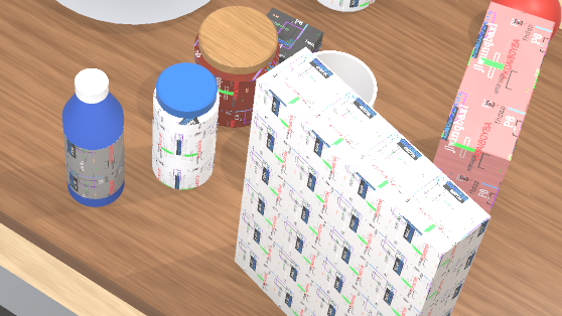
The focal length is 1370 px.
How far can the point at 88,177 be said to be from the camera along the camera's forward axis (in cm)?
130.3

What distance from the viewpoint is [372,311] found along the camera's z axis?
115.1cm

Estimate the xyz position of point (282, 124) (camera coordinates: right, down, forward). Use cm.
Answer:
(0.1, -2.7, 109.4)

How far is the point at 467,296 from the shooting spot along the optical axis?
1.327m

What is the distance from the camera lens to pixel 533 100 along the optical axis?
1.471 meters

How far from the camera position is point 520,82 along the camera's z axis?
1.207m

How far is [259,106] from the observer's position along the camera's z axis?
3.635 ft

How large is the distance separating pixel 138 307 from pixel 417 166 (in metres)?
0.382

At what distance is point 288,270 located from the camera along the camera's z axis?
1.238 m

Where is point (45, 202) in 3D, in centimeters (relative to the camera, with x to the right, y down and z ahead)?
(-23.2, 4.4, 134.5)

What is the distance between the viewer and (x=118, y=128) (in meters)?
1.261

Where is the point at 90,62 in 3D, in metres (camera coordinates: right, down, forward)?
(-0.202, -0.101, 1.446)

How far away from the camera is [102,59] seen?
1450 millimetres
